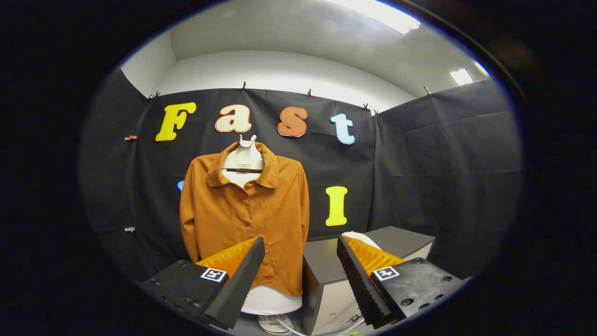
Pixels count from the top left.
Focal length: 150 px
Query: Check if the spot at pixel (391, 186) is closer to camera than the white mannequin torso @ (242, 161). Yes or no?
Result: no
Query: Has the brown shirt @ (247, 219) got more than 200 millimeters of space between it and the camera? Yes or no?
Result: yes
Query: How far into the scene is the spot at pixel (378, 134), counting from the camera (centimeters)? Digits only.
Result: 122.3
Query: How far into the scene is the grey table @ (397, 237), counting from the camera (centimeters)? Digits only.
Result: 50.6
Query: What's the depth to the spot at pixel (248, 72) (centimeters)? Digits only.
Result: 103.0
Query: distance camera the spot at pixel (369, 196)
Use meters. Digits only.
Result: 1.140
